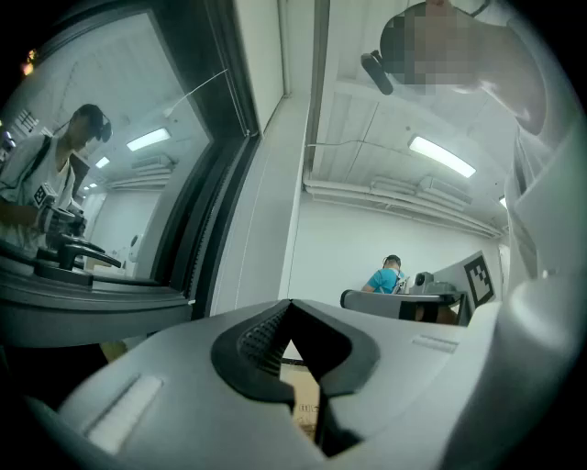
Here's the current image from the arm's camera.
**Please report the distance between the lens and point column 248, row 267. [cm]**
45.4

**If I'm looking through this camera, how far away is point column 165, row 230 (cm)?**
41.2

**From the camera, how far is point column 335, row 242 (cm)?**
212.3

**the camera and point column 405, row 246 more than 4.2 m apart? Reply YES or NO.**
NO

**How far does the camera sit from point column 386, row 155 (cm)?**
155.8

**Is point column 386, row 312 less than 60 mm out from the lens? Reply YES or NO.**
NO

